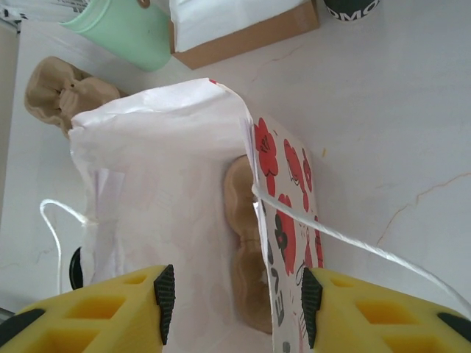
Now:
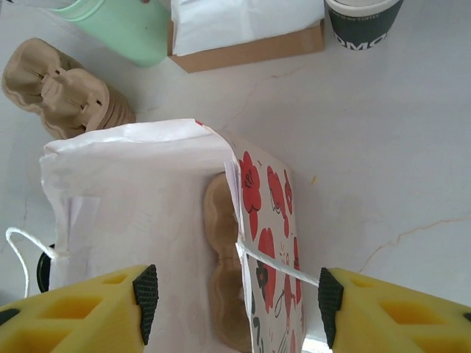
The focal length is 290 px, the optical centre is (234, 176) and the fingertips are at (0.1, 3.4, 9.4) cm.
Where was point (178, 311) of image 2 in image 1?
[201, 290]
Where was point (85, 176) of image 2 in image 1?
[109, 151]
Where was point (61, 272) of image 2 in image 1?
[91, 237]
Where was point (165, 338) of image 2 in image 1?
[189, 314]
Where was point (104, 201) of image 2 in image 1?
[127, 177]
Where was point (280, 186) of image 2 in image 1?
[297, 161]
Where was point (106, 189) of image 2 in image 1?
[129, 166]
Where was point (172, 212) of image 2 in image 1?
[193, 195]
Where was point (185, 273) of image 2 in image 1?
[207, 254]
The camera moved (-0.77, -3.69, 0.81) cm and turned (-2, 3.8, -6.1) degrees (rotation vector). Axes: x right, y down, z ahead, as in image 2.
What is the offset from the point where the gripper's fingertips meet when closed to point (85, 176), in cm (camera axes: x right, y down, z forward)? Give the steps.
Match in image 1: (109, 151)
Lens distortion: small
Corrected for the turn = (109, 151) rotated by (2, -3.8, 6.1) degrees = (89, 125)
Disparity in y = 125 - 176 = -51 px
Pixels from centre = 125 - 176 = -51 px
Depth = (focal length * move down - pixels from centre * move ahead) / disparity = (290 * (-3.69) - (-51) * 0.81) / (-51) = (-1070.1 - (-41.31)) / (-51) = -1028.79 / (-51) = 20.2 cm
Right of the camera = (x - centre x) * depth / focal length = (85 - 234) * 20.2 / 290 = -10.4 cm
Down from the camera = (y - centre y) * depth / focal length = (176 - 176) * 20.2 / 290 = 0.0 cm
Offset = (right, down, depth) - fingertips = (-10.4, 0.0, 20.2) - (0.1, 3.4, 9.4) = (-10.5, -3.4, 10.8) cm
Between the fingers? no
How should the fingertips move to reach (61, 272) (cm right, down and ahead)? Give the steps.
Match in image 1: (91, 237)
Lens distortion: small
Corrected for the turn = (91, 237) rotated by (2, -3.8, 6.1) degrees = (62, 212)
Disparity in y = 212 - 272 = -60 px
Pixels from centre = 212 - 176 = 36 px
Depth = (focal length * move down - pixels from centre * move ahead) / disparity = (290 * (-3.69) - 36 * 0.81) / (-60) = (-1070.1 - 29.16) / (-60) = -1099.26 / (-60) = 18.3 cm
Right of the camera = (x - centre x) * depth / focal length = (61 - 234) * 18.3 / 290 = -10.9 cm
Down from the camera = (y - centre y) * depth / focal length = (272 - 176) * 18.3 / 290 = 6.1 cm
Offset = (right, down, depth) - fingertips = (-10.9, 6.1, 18.3) - (0.1, 3.4, 9.4) = (-11.0, 2.7, 8.9) cm
Between the fingers? no
